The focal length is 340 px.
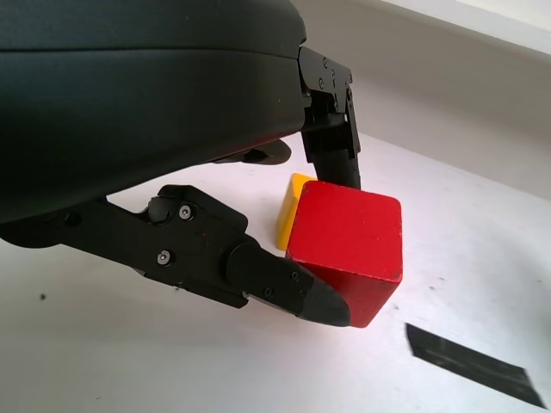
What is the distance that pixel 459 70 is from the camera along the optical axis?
1.721 ft

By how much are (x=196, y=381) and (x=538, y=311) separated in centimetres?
30.9

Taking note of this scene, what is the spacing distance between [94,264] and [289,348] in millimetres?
124

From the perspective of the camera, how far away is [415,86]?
1.805ft

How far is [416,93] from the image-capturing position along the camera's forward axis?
556 millimetres

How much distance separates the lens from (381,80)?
554mm

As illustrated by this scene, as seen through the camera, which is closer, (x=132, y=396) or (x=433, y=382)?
(x=132, y=396)

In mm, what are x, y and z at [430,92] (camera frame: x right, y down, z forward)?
(255, -182, 551)

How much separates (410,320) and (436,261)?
0.095m

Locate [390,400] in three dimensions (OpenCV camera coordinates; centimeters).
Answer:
(6.3, 10.8, 18.3)

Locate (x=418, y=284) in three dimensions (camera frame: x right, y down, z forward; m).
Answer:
(0.119, 0.067, 0.278)

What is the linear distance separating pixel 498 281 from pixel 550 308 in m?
0.050

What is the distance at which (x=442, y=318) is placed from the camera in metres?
0.252

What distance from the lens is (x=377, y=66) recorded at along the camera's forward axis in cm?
54.4

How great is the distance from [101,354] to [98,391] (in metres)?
0.017

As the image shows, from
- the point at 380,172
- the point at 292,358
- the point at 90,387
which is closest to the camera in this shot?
the point at 90,387

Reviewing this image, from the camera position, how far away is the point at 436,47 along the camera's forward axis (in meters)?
0.513

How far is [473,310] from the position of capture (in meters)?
0.272

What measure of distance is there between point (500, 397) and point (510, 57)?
49.7 centimetres

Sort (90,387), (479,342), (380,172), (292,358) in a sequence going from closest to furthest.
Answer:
1. (90,387)
2. (292,358)
3. (479,342)
4. (380,172)

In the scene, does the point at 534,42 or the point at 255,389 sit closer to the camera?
the point at 255,389

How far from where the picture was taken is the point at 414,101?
563 millimetres
